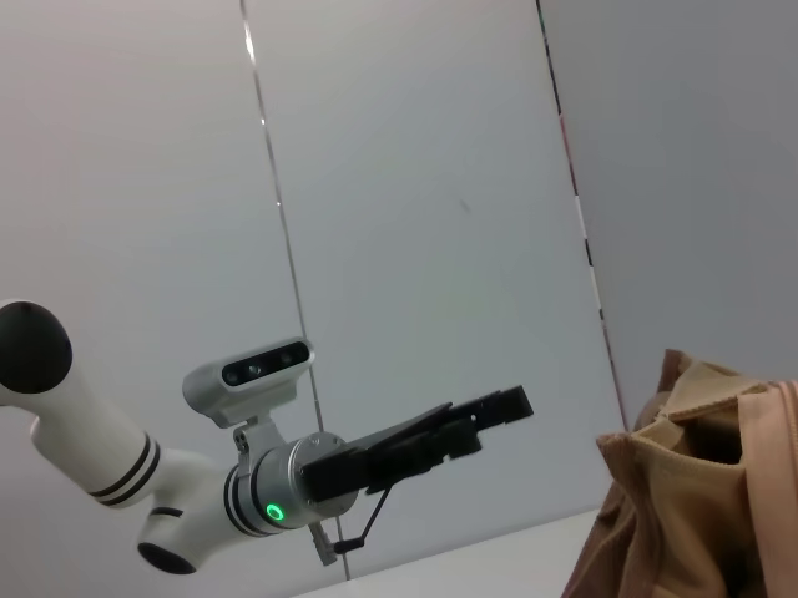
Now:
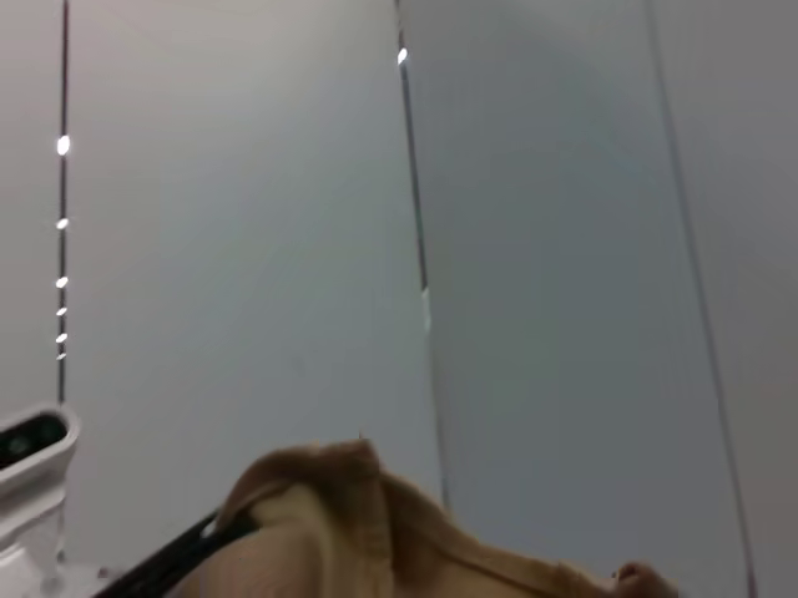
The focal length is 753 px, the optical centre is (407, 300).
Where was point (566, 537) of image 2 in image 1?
[719, 308]
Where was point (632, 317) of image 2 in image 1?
[769, 111]
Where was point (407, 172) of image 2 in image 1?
[534, 18]
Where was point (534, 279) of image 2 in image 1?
[673, 95]
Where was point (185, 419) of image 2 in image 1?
[385, 258]
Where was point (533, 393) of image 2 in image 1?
[679, 195]
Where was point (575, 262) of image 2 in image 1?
[712, 72]
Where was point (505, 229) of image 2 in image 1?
[640, 55]
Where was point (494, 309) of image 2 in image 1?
[635, 129]
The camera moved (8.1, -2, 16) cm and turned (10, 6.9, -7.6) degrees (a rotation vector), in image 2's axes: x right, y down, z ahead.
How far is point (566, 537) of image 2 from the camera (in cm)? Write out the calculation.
Same point in image 1: (719, 308)
Lens distortion: small
With the camera's turn undone = (719, 308) rotated by (-10, -6.9, 7.6) degrees = (611, 473)
Parallax in y = 473 − 537 = -64 px
Pixels from centre = 473 − 300 = 173 px
Depth = (focal length × move down − pixels from centre × move ahead) / parallax = (753 × (-2) − 173 × 16) / (-64) = (-1506 − 2768) / (-64) = -4274 / (-64) = 66.8 cm
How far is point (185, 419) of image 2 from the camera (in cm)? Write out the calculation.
Same point in image 1: (385, 258)
Lens distortion: small
With the camera's turn undone = (385, 258) rotated by (-10, -6.9, 7.6) degrees = (290, 381)
Parallax in x = 290 − 185 = 105 px
Pixels from centre = 290 − 407 = -117 px
Depth = (focal length × move right − pixels from centre × move ahead) / parallax = (753 × 8.1 − (-117) × 16) / 105 = (6099.3 − (-1872)) / 105 = 7971.3 / 105 = 75.9 cm
